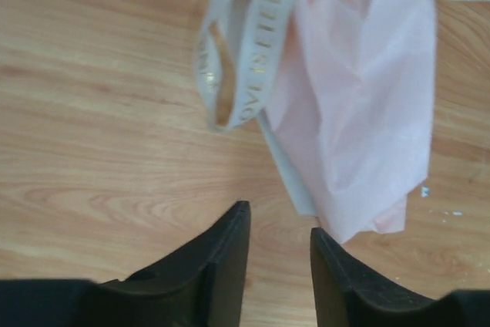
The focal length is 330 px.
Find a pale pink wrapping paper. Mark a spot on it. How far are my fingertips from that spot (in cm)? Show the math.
Where the fingertips would meet: at (276, 230), depth ≈ 14.9 cm
Pale pink wrapping paper: at (350, 106), depth ≈ 19.2 cm
Forward = object depth - fingertip depth = 19.2 - 14.9 = 4.3 cm
Right of the fingertips ≈ 4.2 cm
Down from the fingertips ≈ -6.6 cm
Total distance = √(forward² + right² + down²) = √(4.3² + 4.2² + (-6.6)²) = 8.9 cm
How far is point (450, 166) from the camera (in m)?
0.27
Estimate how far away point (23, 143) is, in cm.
22.1
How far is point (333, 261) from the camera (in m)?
0.10
